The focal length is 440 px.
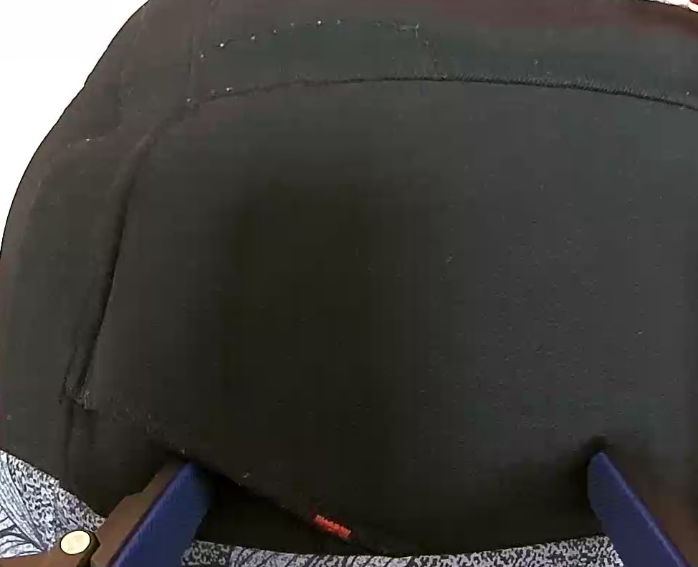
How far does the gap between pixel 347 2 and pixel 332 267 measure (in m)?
0.137

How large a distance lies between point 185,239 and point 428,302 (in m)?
0.071

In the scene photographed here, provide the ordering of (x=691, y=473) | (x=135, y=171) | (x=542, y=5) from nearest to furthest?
1. (x=691, y=473)
2. (x=135, y=171)
3. (x=542, y=5)

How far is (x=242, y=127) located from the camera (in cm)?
13.5

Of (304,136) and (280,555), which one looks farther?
(304,136)

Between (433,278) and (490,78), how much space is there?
0.081 meters

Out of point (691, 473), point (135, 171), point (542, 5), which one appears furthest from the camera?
point (542, 5)

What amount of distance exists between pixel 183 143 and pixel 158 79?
0.175 feet

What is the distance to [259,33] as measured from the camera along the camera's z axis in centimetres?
16.6

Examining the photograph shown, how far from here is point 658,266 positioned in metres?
0.107

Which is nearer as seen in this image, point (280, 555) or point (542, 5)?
point (280, 555)

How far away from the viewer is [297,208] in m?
0.120

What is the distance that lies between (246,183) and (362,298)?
1.92 inches

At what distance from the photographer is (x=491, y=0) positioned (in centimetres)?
17.3

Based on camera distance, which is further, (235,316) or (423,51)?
(423,51)

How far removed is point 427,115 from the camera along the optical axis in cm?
12.8

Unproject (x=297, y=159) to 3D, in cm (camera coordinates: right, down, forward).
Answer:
(-1.5, -3.6, 12.6)

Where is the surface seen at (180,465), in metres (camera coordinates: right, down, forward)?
(-0.042, 0.043, 0.095)

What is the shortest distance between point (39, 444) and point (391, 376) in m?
0.113

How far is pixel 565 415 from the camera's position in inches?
3.84

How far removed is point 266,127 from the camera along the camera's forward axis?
13.3cm

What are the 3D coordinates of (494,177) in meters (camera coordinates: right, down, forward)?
(0.040, -0.031, 0.118)

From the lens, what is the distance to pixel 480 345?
0.344 ft
